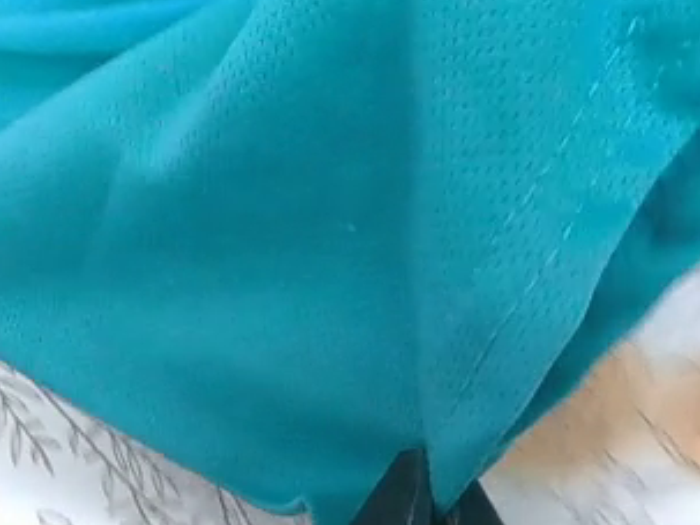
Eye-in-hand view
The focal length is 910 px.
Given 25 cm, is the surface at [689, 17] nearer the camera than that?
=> Yes.
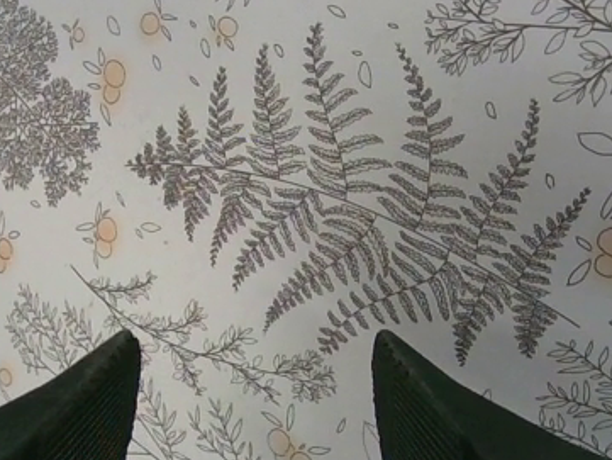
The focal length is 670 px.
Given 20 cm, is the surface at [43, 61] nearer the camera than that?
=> No.
